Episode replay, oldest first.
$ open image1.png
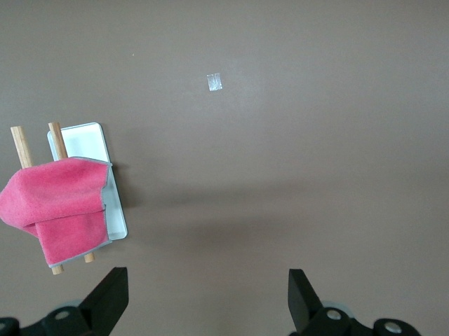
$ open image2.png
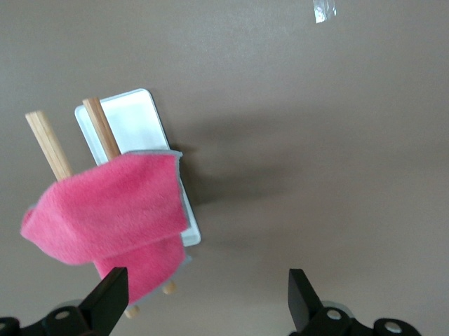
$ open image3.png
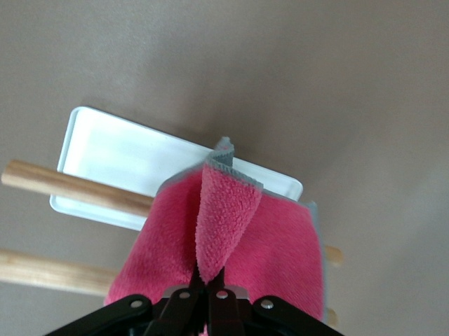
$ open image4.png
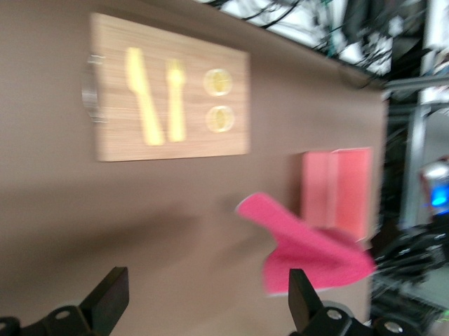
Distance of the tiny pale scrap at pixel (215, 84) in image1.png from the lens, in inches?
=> about 20.5 in
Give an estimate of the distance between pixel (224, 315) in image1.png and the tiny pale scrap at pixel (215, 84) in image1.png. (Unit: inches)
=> about 19.3 in
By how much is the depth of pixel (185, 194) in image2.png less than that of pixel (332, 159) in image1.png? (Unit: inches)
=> 5.3 in
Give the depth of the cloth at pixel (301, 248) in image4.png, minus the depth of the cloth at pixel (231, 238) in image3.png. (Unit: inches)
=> 12.8 in
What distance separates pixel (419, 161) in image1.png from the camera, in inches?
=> about 21.2 in
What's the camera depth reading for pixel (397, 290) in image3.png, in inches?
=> about 16.1 in
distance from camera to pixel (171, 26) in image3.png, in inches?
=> about 9.2 in
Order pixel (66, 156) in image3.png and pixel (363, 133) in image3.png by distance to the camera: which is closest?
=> pixel (66, 156) in image3.png
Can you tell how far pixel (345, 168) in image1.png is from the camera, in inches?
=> about 21.3 in
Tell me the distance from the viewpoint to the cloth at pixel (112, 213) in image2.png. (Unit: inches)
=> about 10.7 in
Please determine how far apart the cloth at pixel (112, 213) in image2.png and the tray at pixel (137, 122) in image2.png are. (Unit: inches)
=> about 5.8 in
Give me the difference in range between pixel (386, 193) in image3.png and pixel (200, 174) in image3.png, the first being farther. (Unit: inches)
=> about 6.7 in
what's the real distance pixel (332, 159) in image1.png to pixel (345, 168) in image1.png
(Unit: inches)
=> about 1.3 in
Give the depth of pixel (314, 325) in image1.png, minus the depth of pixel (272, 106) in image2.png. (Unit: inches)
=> -10.4 in
